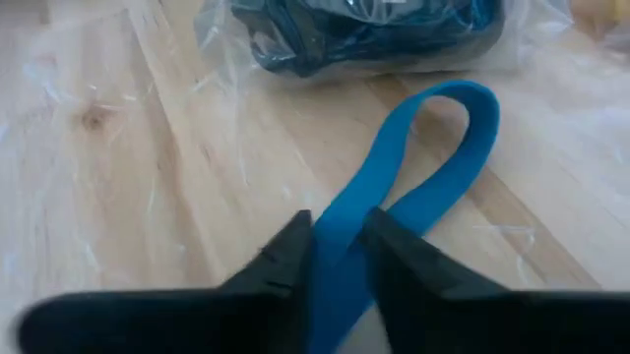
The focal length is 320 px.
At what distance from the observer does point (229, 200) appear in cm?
10.3

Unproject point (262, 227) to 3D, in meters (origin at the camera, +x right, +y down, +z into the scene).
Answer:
(-0.016, 0.015, 0.097)

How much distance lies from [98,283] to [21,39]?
0.483ft

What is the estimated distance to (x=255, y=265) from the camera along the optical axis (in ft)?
0.22

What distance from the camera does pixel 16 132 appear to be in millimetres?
129

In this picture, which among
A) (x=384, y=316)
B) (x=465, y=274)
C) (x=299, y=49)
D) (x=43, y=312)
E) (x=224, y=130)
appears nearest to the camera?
(x=43, y=312)

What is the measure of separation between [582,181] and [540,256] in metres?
0.03

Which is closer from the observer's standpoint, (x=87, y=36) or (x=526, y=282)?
(x=526, y=282)

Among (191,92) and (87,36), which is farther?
(87,36)

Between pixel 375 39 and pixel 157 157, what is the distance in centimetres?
10.3

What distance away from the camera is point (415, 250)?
7.6 cm

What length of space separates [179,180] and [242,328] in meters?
0.08

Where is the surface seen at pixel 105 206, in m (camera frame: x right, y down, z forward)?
(-0.070, 0.010, 0.106)

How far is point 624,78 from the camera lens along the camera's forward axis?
0.394 ft

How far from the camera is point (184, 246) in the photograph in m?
0.10

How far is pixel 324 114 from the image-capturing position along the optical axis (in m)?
0.12

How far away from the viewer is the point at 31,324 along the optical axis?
0.114 ft
